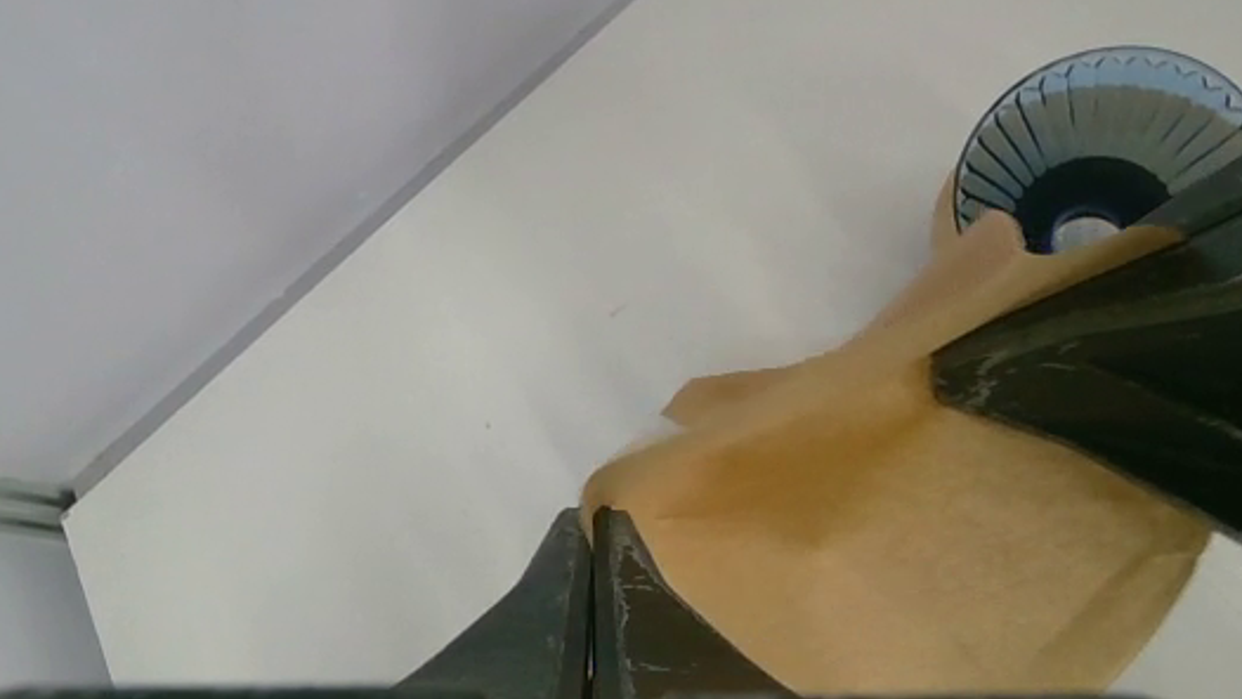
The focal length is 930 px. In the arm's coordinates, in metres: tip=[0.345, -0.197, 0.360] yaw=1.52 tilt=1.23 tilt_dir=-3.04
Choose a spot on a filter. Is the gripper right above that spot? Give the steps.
Filter: at (1113, 131)
Going straight down, the gripper lands at: (884, 658)
Offset right in the image: about 0.119 m
Offset up in the image: about 0.178 m
Image right, in the arm's axes = (cos(yaw), sin(yaw)) = (cos(1.52), sin(1.52)) = (0.051, 0.999)
Image up, in the arm's axes = (-sin(yaw), cos(yaw)) = (-0.999, 0.051)
Move = offset right * image right + offset up * image up = 0.119 * (0.051, 0.999) + 0.178 * (-0.999, 0.051) = (-0.172, 0.128) m
New position = tip + move = (0.345, -0.197) + (-0.172, 0.128) = (0.173, -0.069) m
Length of the move = sqrt((-0.172)^2 + 0.128^2) = 0.214 m
Lined up (within 0.02 m)? 0.214 >= 0.02, so no
